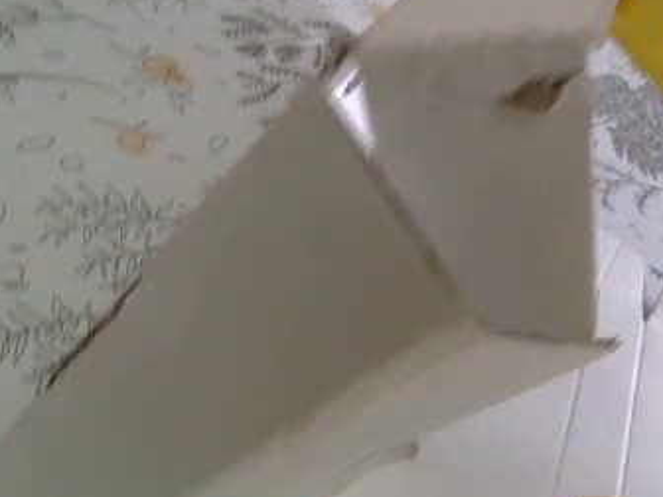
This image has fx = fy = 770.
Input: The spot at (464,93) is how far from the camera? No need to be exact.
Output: It's 9 cm away.
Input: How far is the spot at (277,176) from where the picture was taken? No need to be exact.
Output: 10 cm, roughly.
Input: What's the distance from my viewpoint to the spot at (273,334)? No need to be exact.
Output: Roughly 11 cm from the viewpoint.
